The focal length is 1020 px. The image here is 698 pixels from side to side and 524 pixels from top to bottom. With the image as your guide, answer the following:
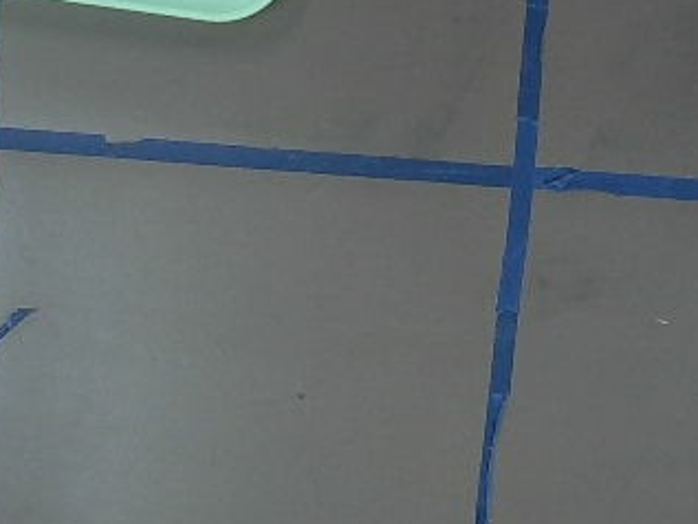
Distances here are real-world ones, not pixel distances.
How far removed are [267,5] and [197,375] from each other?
0.172 meters

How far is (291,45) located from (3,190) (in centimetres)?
14.6

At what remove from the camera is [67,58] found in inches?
17.99

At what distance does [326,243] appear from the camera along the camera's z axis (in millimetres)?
471

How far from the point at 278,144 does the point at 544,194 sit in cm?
12.5

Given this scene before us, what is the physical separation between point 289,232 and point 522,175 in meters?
0.110

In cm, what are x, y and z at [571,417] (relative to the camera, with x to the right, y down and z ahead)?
(10.5, 7.3, 48.4)

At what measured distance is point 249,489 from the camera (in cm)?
48.4

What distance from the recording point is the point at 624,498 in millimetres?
490

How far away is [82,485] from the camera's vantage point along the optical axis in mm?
481

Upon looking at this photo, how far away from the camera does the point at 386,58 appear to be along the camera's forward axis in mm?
461

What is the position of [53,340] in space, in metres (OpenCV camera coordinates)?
(-0.136, 0.036, 0.472)

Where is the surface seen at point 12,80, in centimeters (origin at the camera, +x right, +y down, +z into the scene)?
(-15.1, -8.2, 45.7)

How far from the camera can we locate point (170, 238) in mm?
468

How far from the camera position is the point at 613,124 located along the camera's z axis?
0.468 metres

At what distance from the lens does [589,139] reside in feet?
1.538

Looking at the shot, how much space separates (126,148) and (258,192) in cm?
6.3

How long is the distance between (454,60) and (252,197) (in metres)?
0.111
